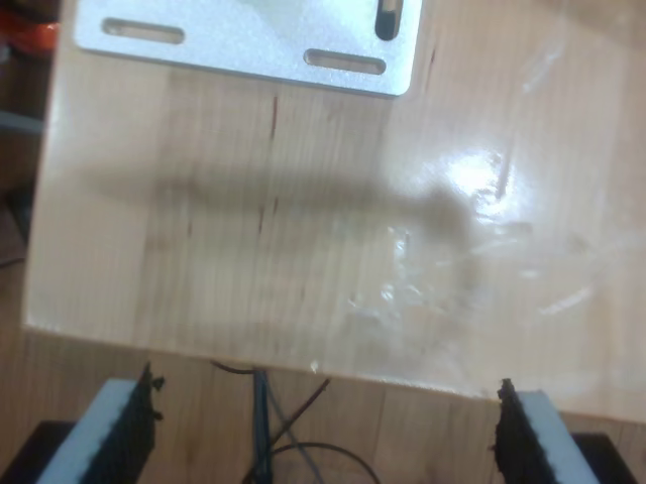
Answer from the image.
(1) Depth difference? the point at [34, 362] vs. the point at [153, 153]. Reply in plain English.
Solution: 63.5 centimeters.
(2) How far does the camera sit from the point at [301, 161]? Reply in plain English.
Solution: It's 24.9 centimeters away.
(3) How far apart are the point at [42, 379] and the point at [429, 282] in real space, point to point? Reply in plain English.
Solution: The distance is about 80.0 centimeters.
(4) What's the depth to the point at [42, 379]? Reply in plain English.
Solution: 88.7 centimeters or so.
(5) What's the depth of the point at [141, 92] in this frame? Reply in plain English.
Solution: The point at [141, 92] sits about 24.6 centimeters away.
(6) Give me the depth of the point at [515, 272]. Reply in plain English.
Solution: Looks like 25.3 centimeters.
